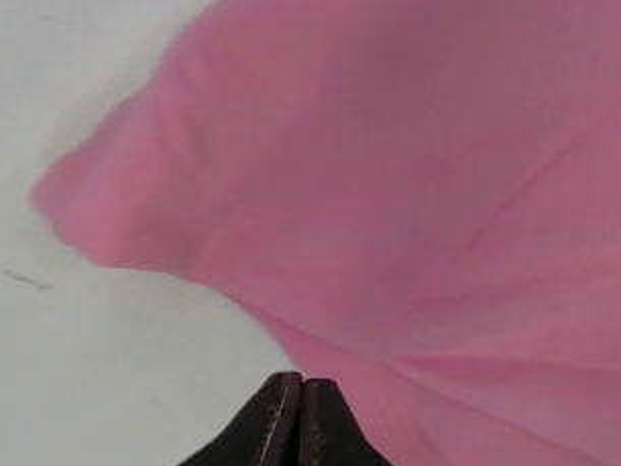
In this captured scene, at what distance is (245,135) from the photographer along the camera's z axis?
9.95 inches

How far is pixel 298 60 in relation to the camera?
0.803 ft

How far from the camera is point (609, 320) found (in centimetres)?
25.3

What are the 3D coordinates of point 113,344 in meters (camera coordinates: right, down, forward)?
(-0.069, 0.039, 0.278)

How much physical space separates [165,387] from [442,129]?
0.130 m

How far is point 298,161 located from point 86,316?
93mm

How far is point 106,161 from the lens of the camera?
0.261 meters

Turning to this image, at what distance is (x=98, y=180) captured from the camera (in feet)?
0.862

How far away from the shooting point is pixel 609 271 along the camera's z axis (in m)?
0.249

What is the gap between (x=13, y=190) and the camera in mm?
268

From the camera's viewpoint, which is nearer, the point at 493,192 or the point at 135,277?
the point at 493,192

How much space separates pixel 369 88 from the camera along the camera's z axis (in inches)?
9.62

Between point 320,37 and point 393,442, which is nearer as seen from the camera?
point 320,37

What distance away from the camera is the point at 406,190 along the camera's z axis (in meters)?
0.251

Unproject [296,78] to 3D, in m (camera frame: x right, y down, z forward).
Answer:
(-0.004, -0.046, 0.246)

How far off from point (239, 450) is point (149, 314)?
177 millimetres

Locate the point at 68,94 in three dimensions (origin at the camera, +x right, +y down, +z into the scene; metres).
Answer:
(-0.076, -0.043, 0.257)

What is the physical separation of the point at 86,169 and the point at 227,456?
0.180 m

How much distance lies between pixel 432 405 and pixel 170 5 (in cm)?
15.4

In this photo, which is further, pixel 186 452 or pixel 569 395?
pixel 186 452

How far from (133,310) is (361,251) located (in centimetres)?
8.1
